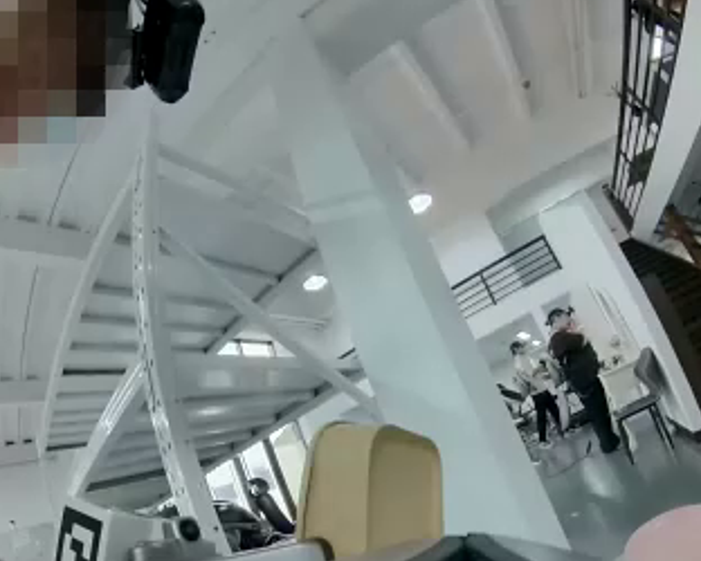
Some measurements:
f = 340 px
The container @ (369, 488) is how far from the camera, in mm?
About 179mm.

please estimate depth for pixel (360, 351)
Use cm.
About 79.6cm.

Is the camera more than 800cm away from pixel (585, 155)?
Nope.

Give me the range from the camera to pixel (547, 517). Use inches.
About 22.6in.

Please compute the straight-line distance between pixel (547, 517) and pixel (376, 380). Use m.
About 0.538m.

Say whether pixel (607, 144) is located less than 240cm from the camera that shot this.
Nope.

